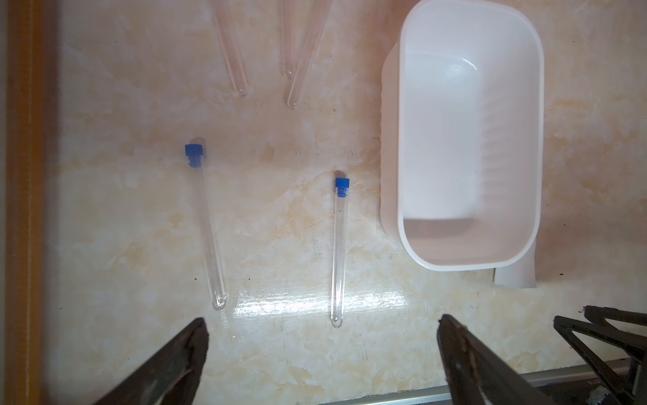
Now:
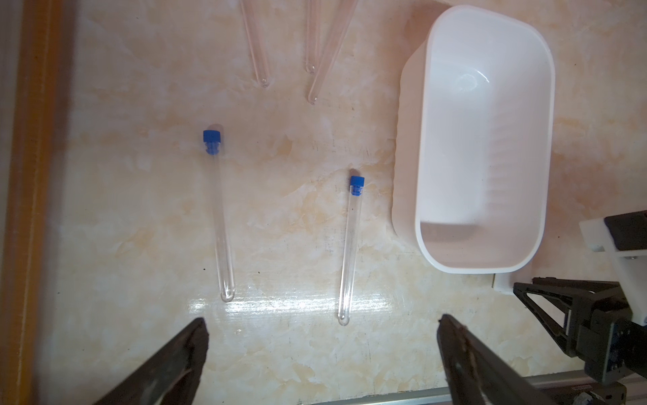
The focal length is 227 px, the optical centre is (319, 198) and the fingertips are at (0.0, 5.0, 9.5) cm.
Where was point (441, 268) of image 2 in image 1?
[430, 267]
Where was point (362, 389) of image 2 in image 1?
[361, 390]
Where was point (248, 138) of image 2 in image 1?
[230, 148]
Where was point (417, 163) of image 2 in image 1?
[397, 161]
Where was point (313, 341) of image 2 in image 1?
[308, 343]
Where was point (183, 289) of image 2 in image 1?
[176, 299]
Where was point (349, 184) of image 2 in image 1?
[335, 186]
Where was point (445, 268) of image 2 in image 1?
[435, 267]
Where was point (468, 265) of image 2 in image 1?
[462, 261]
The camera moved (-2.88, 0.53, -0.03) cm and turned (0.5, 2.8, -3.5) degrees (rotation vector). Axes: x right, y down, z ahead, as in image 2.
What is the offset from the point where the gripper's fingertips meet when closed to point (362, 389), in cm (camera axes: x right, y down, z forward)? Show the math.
Same point in image 1: (361, 390)
Lens distortion: small
Corrected for the turn = (361, 390) rotated by (-0.5, -2.8, 3.5) degrees = (338, 394)
Disparity in x = 338 − 362 = -24 px
Pixels from centre = 338 − 319 = 19 px
Depth = (focal length × move right − pixels from centre × move ahead) ÷ disparity = (227 × (-2.88) − 19 × (-0.03)) ÷ (-24) = (-653.76 − (-0.57)) ÷ (-24) = -653.19 ÷ (-24) = 27.2 cm
Right of the camera ≈ 5.2 cm
Down from the camera ≈ 21.5 cm
From the fingertips = (right, down, depth) − fingertips = (5.2, 21.5, 27.2) − (0.0, 5.0, 9.5) = (5.2, 16.5, 17.7) cm
Between the fingers? no
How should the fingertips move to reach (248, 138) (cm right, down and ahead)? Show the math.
Same point in image 1: (230, 148)
Lens distortion: small
Corrected for the turn = (230, 148) rotated by (-0.5, -2.8, 3.5) degrees = (220, 143)
Disparity in x = 220 − 248 = -28 px
Pixels from centre = 220 − 319 = -99 px
Depth = (focal length × move right − pixels from centre × move ahead) ÷ disparity = (227 × (-2.88) − (-99) × (-0.03)) ÷ (-28) = (-653.76 − 2.97) ÷ (-28) = -656.73 ÷ (-28) = 23.5 cm
Right of the camera ≈ -7.3 cm
Down from the camera ≈ -5.8 cm
From the fingertips = (right, down, depth) − fingertips = (-7.3, -5.8, 23.5) − (0.0, 5.0, 9.5) = (-7.3, -10.8, 14.0) cm
Between the fingers? no
